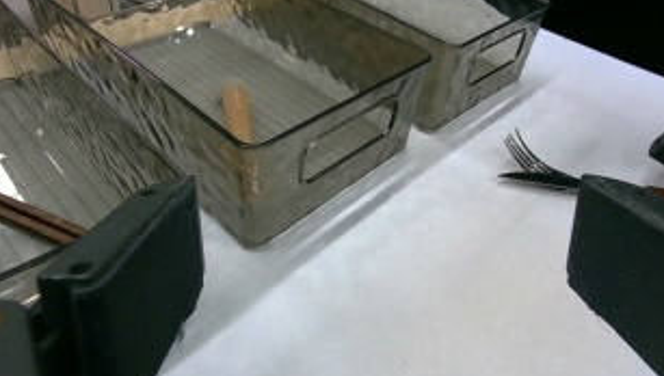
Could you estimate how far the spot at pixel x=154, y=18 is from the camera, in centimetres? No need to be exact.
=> About 42 centimetres from the camera.
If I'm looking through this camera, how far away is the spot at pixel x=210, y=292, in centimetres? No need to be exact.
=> Looks like 24 centimetres.
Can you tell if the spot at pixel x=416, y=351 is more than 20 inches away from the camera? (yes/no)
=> no
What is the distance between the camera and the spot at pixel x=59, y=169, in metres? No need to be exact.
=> Close to 0.30 metres.
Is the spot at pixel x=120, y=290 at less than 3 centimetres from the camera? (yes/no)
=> no
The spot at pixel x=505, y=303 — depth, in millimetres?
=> It's about 256 millimetres away.
